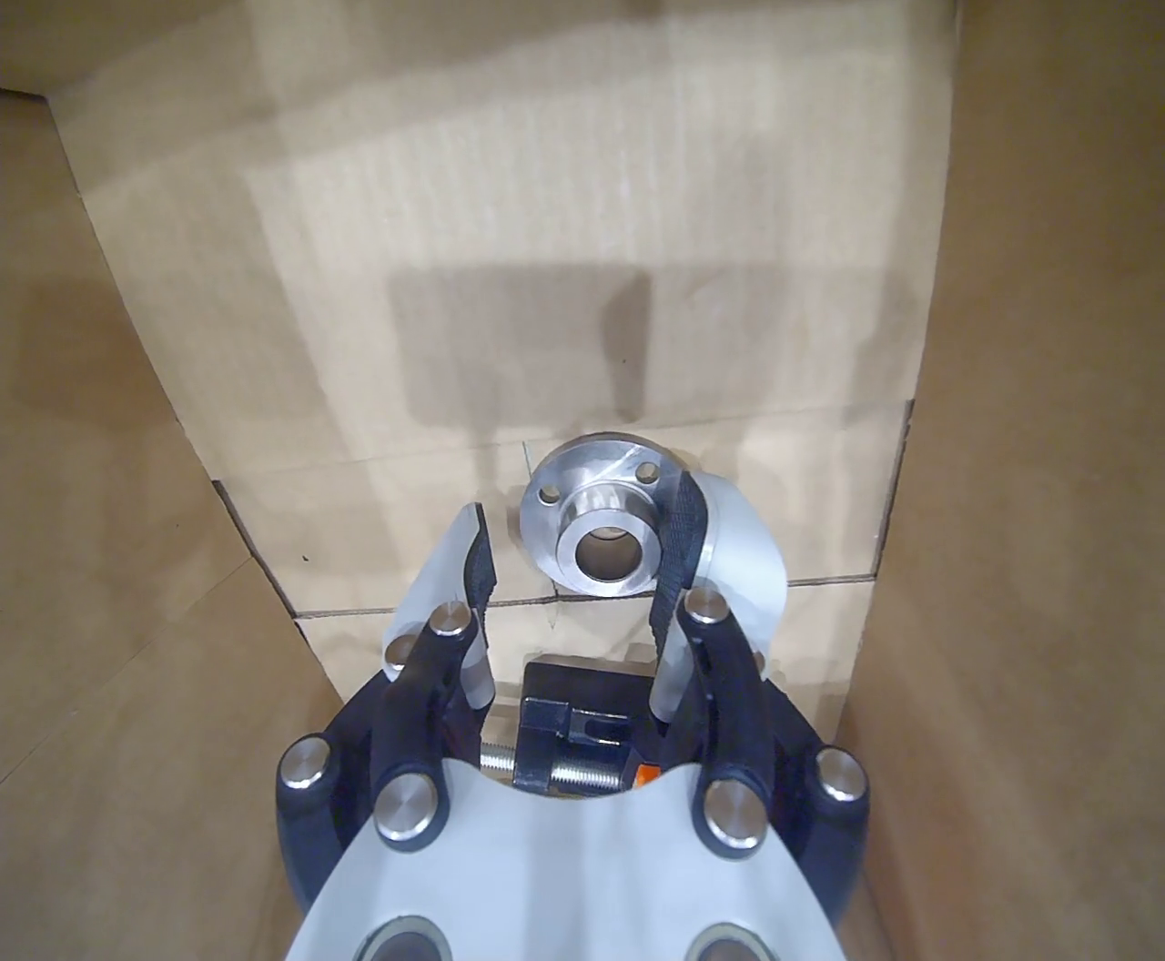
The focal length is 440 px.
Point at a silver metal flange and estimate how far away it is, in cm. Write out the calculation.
Position in the image: (596, 499)
Opposite edges: (576, 592), (614, 433)
Size in pixels = √((614 - 576)² + (592 - 433)²) = 163 px
Physical size ≈ 4.8 cm
Depth = focal length × physical size / size in pixels = 440 × 4.8 / 163 = 13.0 cm
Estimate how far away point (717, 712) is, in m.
0.07
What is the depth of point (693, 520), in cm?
10.4
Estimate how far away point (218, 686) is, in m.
0.14
